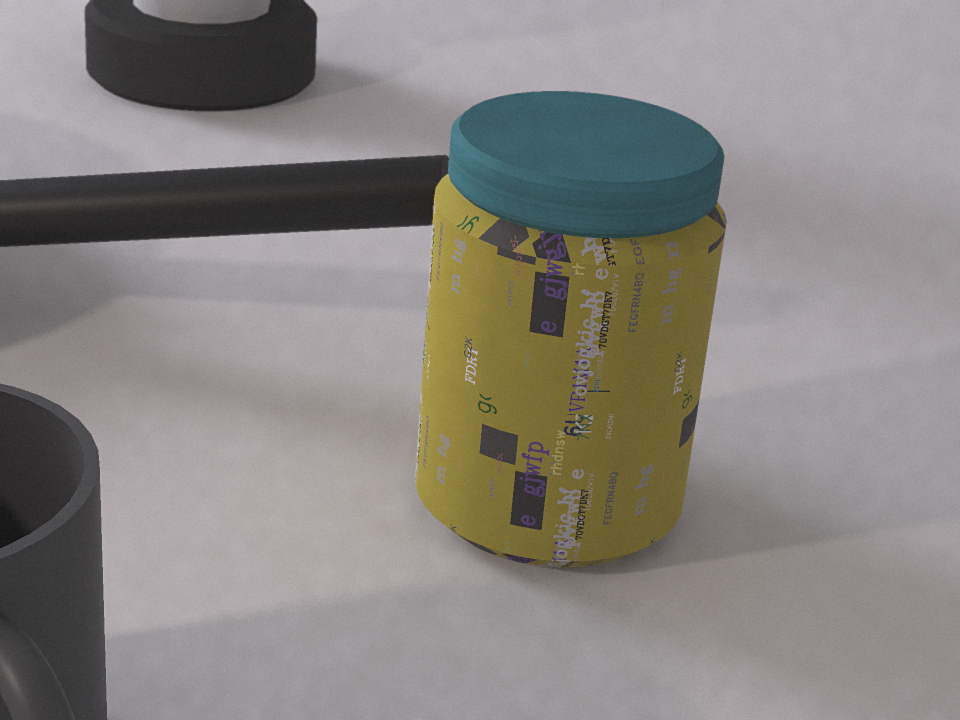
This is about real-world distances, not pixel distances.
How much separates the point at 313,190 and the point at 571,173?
13.4 centimetres

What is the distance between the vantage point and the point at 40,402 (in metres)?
0.370

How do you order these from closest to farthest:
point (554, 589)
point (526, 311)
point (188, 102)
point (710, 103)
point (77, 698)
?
point (77, 698) < point (526, 311) < point (554, 589) < point (188, 102) < point (710, 103)

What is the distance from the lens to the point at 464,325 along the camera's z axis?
44.4 centimetres

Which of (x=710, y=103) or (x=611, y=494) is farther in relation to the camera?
(x=710, y=103)

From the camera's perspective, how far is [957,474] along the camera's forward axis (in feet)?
1.749

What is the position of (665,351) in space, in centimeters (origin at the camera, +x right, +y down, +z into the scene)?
(4.8, -0.2, 44.2)

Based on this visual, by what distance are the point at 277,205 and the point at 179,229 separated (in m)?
0.034

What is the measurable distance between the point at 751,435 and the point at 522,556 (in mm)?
115

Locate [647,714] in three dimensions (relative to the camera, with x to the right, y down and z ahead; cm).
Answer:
(4.1, 8.6, 41.7)

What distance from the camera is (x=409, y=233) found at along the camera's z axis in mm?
668

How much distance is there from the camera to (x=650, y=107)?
47.0cm

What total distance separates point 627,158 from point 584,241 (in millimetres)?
26

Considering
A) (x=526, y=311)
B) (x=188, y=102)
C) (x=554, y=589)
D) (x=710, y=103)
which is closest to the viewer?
(x=526, y=311)

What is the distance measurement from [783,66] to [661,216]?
50.4cm

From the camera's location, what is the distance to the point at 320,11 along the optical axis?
0.926 metres

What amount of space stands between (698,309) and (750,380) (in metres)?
0.139

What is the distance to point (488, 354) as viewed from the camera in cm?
44.2

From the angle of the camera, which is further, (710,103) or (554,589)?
(710,103)

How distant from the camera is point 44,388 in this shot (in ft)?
1.763

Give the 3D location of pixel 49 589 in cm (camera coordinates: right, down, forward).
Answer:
(-8.3, 4.4, 33.1)

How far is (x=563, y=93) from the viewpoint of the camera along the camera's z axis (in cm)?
47.5

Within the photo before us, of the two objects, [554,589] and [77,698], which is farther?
[554,589]
